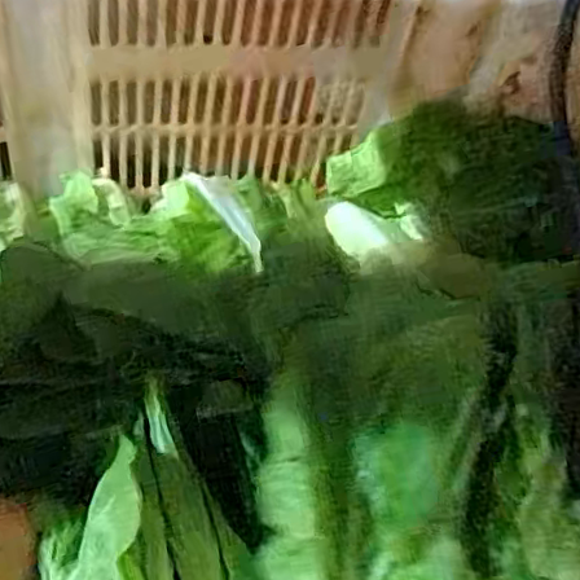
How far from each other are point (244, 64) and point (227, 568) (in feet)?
0.975

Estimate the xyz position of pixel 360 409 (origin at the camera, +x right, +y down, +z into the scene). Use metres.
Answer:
(0.028, 0.051, 0.324)

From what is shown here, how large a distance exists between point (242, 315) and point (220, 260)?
0.049m

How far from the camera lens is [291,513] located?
28.2 cm

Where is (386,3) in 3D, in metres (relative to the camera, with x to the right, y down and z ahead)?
(0.050, -0.159, 0.458)

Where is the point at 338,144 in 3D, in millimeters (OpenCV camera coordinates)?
(28, -95, 524)

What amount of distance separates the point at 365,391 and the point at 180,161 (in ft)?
0.817

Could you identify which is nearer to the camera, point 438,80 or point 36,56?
point 36,56

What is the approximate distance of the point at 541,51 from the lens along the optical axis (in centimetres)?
49.6

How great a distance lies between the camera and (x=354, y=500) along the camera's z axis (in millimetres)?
312

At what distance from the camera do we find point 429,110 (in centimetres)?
49.4

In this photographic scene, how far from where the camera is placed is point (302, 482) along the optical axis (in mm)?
283

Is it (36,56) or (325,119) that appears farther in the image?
(325,119)

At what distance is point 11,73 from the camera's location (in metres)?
0.440

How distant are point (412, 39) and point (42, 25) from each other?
21.5cm

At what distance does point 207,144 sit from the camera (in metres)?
0.508

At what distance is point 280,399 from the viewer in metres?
0.297

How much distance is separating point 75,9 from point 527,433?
32.1 centimetres

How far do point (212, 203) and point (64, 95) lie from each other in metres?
0.114

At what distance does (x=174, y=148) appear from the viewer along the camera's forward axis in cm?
50.3

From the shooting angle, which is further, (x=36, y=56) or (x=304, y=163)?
(x=304, y=163)
